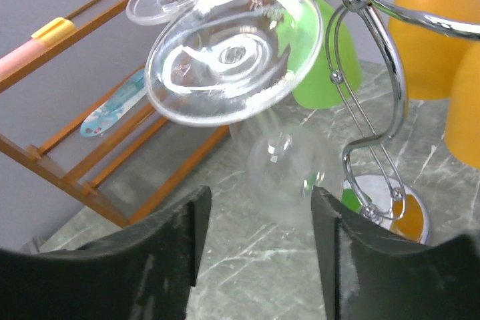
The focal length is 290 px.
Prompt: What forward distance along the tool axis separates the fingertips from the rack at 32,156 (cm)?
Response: 15.2 cm.

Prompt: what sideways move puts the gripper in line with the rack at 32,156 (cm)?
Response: Left 29.9 cm.

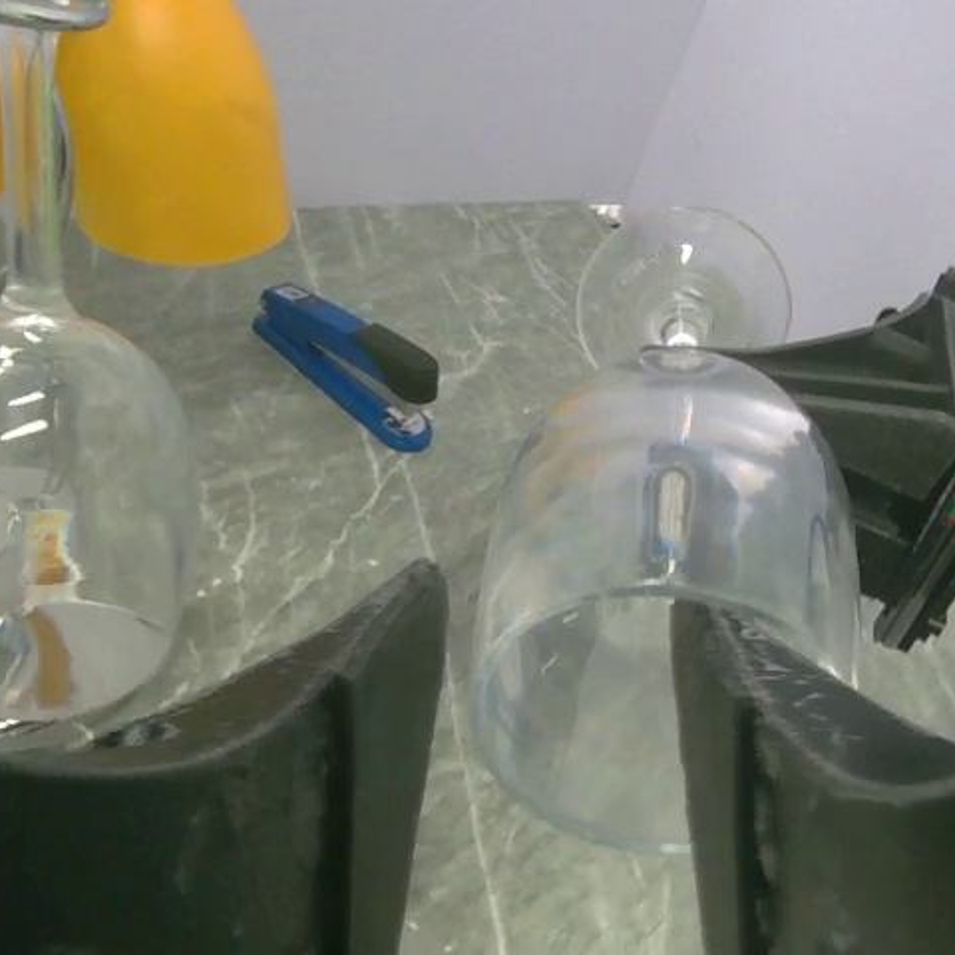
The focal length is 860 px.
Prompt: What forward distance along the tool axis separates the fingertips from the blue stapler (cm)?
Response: 33.1 cm.

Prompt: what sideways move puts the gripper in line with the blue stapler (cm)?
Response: Left 15.3 cm.

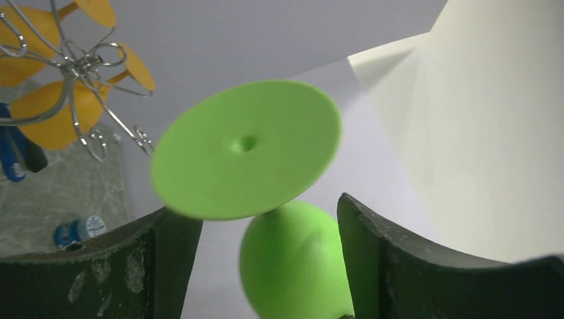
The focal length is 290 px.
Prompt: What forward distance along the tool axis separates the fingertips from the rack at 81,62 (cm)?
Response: 18.9 cm.

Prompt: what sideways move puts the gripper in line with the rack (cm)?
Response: Left 20.8 cm.

